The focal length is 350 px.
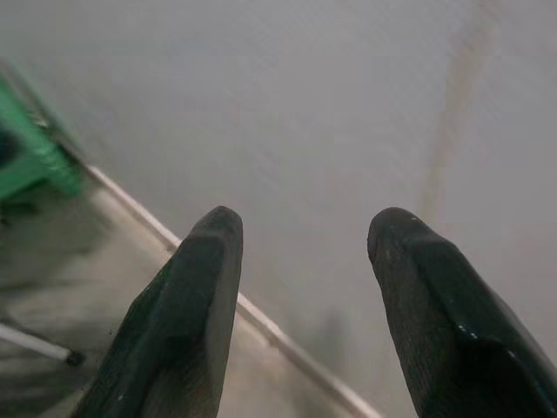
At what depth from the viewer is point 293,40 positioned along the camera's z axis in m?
0.210

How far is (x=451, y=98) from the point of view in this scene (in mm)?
165

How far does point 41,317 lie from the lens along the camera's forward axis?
2.927ft

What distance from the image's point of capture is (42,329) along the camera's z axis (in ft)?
2.862

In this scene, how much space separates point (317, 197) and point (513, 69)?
174 millimetres

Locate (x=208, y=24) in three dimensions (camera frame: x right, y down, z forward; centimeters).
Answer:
(-5.1, -13.2, 25.6)

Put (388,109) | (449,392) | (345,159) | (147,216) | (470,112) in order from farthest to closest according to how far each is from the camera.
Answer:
(147,216)
(345,159)
(388,109)
(470,112)
(449,392)

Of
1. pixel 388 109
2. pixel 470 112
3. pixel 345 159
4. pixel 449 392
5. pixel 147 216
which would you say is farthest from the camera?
pixel 147 216

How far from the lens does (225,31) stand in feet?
0.812

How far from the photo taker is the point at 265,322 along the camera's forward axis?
720 millimetres

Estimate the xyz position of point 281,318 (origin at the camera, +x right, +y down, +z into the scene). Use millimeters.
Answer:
(6, 199, 628)

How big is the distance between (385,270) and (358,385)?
52.7 centimetres

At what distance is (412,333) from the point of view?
7.2 centimetres

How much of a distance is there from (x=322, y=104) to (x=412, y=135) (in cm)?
6.2

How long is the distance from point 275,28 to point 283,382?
2.322 feet

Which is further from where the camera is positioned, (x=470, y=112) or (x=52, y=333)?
(x=52, y=333)

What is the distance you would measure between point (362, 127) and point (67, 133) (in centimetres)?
100.3

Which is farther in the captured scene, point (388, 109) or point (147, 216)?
point (147, 216)

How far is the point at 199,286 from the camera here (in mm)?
64

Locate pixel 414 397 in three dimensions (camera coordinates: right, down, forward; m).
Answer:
(0.028, 0.040, 0.073)

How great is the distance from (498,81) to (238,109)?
199mm

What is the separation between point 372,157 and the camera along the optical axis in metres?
0.223
